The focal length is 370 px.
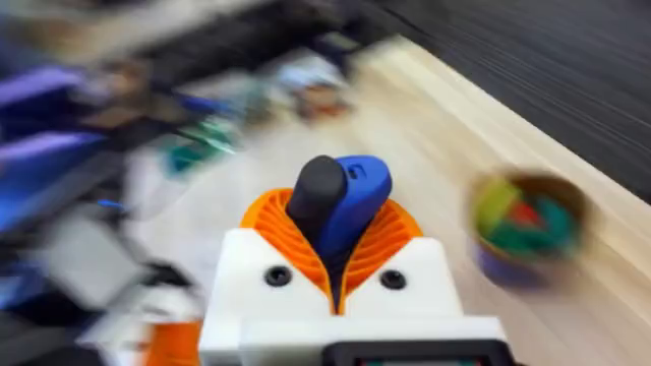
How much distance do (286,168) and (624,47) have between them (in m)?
2.10

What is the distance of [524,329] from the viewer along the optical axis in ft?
1.45

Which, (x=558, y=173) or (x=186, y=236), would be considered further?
(x=186, y=236)

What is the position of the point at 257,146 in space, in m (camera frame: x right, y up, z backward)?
(-0.164, 0.070, -0.848)

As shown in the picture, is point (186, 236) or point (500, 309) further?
point (186, 236)

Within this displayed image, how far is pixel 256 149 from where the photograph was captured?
841mm

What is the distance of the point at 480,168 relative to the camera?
0.63 meters

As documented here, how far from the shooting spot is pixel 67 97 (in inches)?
39.37

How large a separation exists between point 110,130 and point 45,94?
0.18 meters

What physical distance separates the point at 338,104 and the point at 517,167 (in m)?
0.41

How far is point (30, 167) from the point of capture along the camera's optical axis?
3.349 ft

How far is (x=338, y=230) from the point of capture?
0.542 feet

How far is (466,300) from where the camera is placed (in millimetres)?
484

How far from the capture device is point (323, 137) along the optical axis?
2.650 feet

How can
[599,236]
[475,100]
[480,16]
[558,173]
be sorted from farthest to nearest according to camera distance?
[480,16] → [475,100] → [558,173] → [599,236]

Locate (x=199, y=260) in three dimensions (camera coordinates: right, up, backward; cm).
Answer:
(-22.7, -14.6, -65.1)

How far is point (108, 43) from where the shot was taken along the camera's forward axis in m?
2.24

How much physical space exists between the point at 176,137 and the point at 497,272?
2.658 ft

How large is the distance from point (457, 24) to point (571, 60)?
926mm

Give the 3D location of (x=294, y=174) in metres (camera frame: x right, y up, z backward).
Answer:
(-0.071, 0.006, -0.747)

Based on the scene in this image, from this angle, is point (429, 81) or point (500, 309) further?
point (429, 81)

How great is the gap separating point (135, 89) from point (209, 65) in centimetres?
139.3

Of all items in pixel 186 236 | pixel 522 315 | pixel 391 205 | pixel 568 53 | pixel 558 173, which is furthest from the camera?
pixel 568 53
